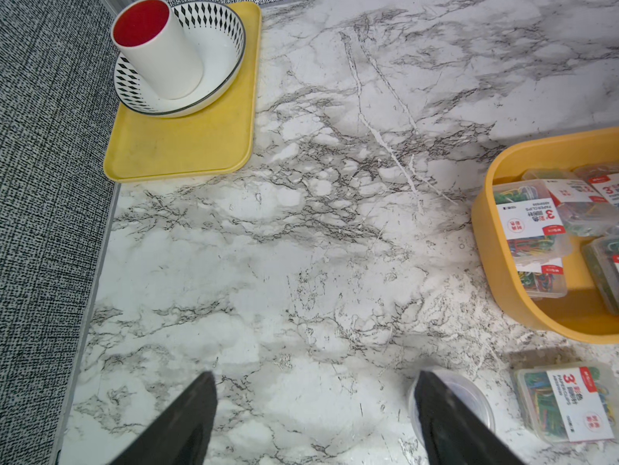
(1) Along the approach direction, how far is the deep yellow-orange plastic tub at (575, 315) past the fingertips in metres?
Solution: 0.123 m
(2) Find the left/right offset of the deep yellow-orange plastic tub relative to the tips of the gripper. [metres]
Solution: Right 0.247 m
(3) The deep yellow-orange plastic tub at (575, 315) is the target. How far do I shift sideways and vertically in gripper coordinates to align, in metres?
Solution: Right 0.247 m, then down 0.083 m
